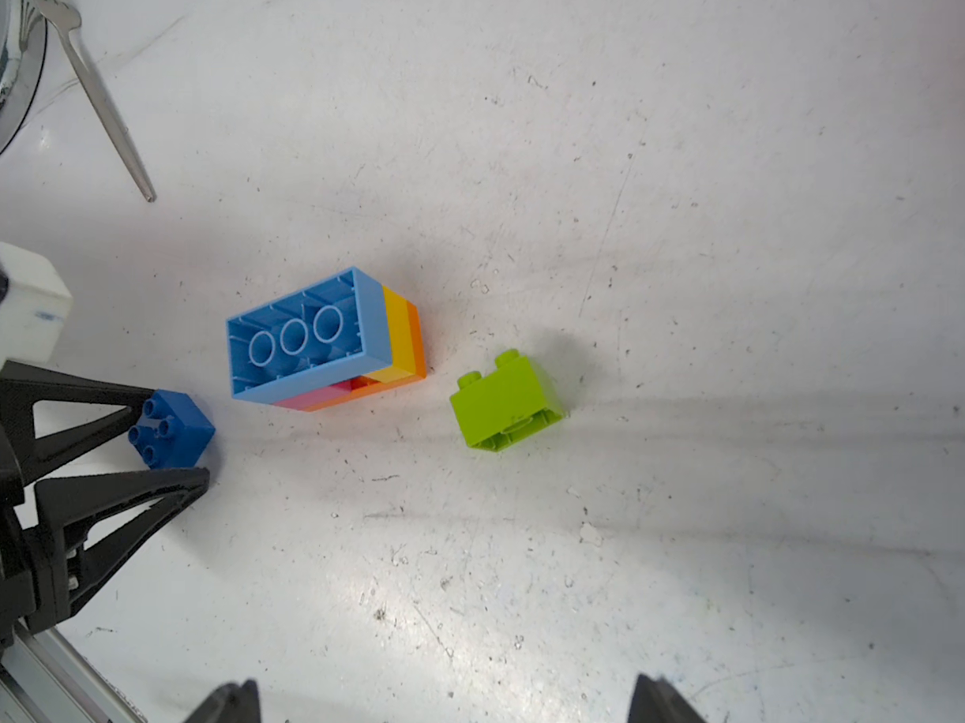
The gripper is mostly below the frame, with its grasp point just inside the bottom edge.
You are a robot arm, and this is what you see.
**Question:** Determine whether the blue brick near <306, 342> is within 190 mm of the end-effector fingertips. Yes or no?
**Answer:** Yes.

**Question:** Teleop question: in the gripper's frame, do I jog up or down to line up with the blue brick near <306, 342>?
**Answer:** Up.

